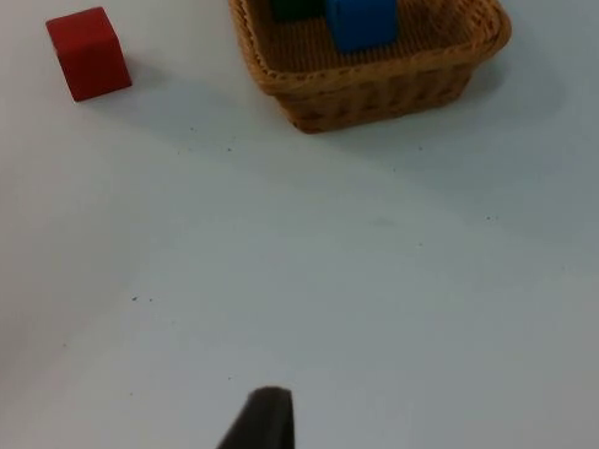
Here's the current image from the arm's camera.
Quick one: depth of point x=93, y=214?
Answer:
54 cm
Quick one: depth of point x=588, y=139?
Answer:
56 cm
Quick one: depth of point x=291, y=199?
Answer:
54 cm
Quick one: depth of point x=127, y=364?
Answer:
46 cm
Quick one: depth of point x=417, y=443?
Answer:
41 cm
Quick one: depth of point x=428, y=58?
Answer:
52 cm
